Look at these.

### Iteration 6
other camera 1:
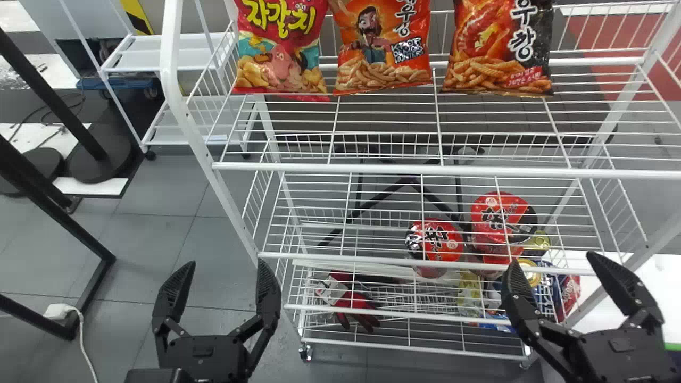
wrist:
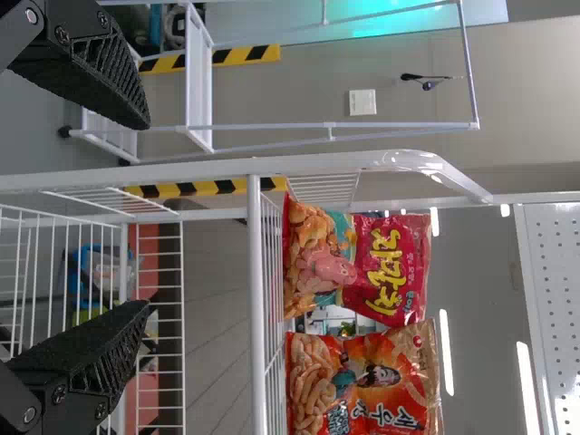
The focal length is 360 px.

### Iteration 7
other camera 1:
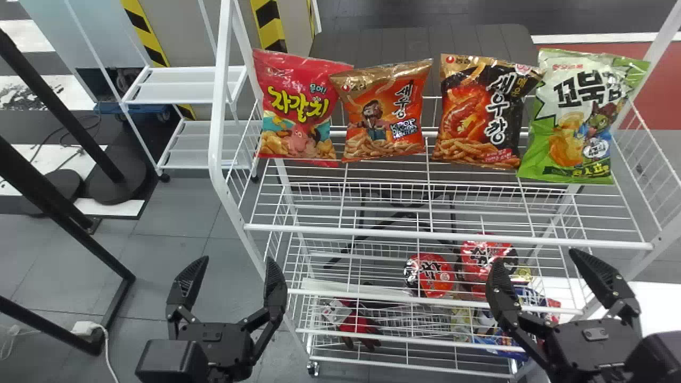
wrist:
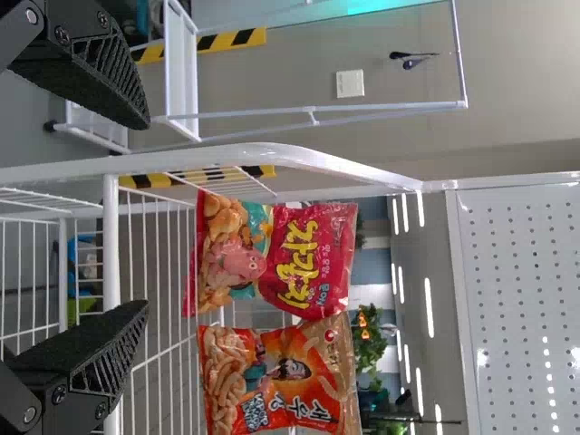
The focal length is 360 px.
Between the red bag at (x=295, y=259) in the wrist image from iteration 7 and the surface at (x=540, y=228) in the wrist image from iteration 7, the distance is 0.3 m.
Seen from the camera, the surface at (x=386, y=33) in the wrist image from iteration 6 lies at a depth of 1.7 m.
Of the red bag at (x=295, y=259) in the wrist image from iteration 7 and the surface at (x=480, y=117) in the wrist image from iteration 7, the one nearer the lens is the red bag at (x=295, y=259) in the wrist image from iteration 7.
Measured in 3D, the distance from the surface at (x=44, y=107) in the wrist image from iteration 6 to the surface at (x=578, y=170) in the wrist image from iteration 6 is 2.3 m.
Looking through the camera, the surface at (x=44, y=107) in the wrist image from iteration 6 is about 1.4 m away.
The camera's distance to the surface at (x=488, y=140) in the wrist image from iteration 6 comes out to 1.5 m.
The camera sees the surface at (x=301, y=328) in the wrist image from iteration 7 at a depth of 0.5 m.
